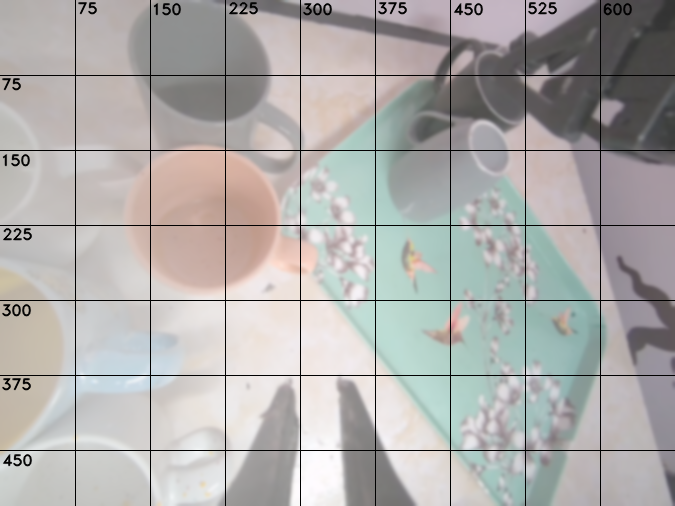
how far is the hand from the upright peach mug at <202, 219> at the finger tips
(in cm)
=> 19.8 centimeters
